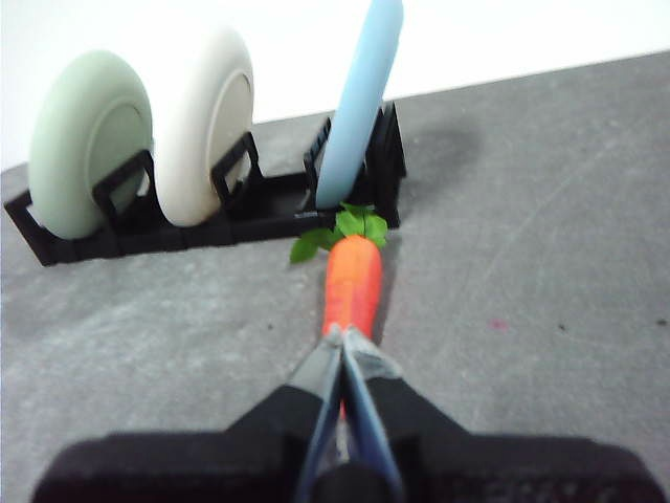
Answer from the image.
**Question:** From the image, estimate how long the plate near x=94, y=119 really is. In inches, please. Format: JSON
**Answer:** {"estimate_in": 6.7}

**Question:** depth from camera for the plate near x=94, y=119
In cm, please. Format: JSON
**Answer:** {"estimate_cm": 42.9}

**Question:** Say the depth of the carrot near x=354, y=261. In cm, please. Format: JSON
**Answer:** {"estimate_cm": 32.9}

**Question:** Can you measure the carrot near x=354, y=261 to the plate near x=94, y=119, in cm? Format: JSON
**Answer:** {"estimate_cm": 28.3}

